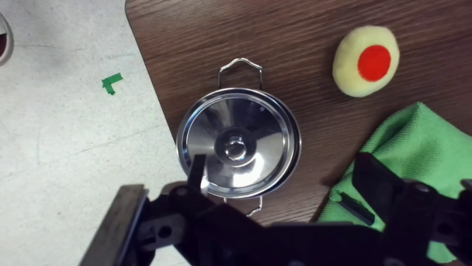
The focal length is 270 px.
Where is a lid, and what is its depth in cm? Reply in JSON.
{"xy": [238, 128], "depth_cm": 20.5}
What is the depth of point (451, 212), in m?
0.101
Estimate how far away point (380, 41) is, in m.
0.194
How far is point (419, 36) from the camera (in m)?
0.223
